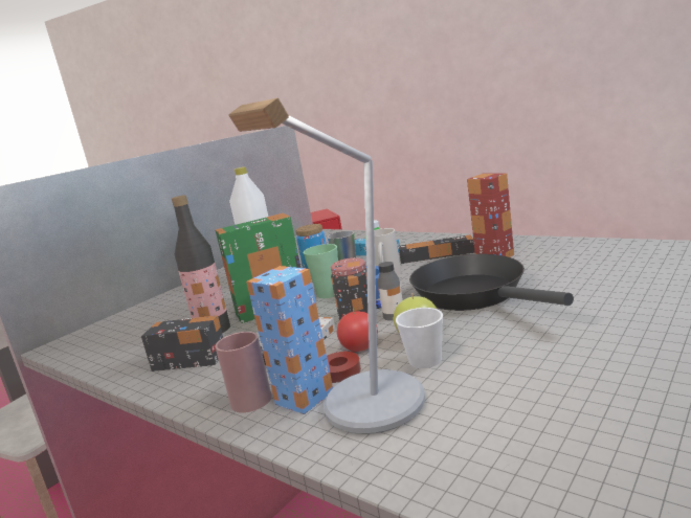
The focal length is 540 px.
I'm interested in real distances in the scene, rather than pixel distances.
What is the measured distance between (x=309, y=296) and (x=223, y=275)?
84.2 cm

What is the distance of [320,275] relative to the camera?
1245mm

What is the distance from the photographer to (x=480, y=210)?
4.206ft

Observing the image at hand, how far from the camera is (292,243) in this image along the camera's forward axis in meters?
1.216

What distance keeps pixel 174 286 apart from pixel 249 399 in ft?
2.631

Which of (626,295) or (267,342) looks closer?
(267,342)

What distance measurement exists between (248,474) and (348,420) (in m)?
1.217

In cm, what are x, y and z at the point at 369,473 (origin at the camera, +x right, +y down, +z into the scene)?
(2.9, 26.2, 66.7)

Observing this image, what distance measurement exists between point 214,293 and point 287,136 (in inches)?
34.08

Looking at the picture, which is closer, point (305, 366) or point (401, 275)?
point (305, 366)

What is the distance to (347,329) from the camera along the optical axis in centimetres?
95.2

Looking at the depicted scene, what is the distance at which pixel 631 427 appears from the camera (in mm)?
659

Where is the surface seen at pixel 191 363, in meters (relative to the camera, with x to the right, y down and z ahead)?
(-0.292, 0.198, 1.037)

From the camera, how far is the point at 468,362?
87.6cm

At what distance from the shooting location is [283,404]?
2.765 ft

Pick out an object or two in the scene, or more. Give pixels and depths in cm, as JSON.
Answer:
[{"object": "cup", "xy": [321, 268], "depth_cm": 123.7}, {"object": "bottle", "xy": [197, 268], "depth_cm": 112.4}, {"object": "pan", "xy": [476, 279], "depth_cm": 120.2}, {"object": "box", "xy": [254, 255], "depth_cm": 118.8}]

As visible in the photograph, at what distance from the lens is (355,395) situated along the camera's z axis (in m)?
0.809

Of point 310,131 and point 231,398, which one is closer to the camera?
point 310,131
